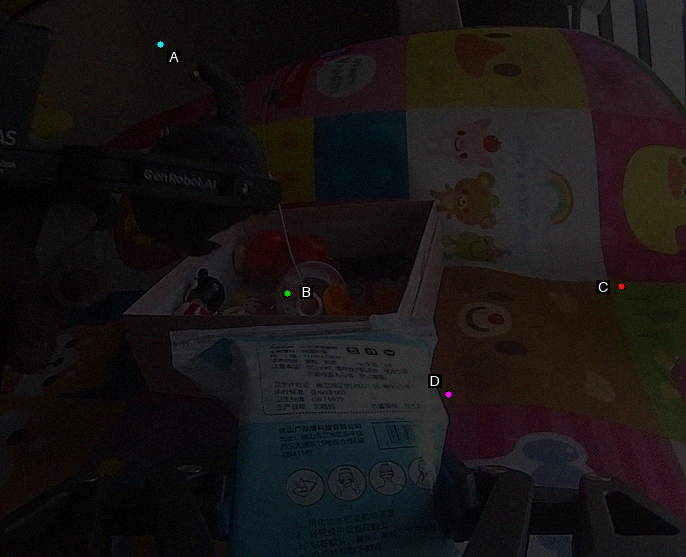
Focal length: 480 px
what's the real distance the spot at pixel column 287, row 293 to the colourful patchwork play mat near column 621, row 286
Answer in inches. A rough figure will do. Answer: 12 inches
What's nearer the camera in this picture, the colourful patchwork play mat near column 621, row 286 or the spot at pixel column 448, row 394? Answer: The spot at pixel column 448, row 394
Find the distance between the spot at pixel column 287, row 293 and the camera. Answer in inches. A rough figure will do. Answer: 14 inches
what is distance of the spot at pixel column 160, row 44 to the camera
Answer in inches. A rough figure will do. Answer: 50 inches
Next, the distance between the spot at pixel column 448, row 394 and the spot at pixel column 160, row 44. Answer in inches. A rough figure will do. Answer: 56 inches
